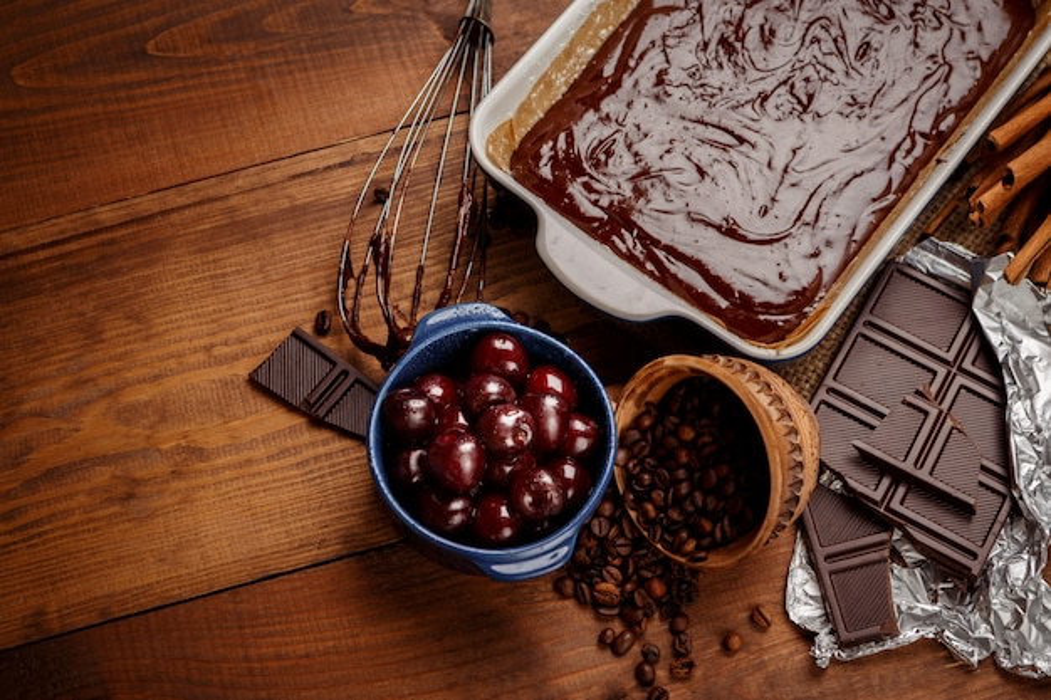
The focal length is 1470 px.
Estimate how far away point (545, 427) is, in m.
0.644
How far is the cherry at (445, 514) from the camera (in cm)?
64.1
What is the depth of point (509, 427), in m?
0.631
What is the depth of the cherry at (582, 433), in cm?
65.5
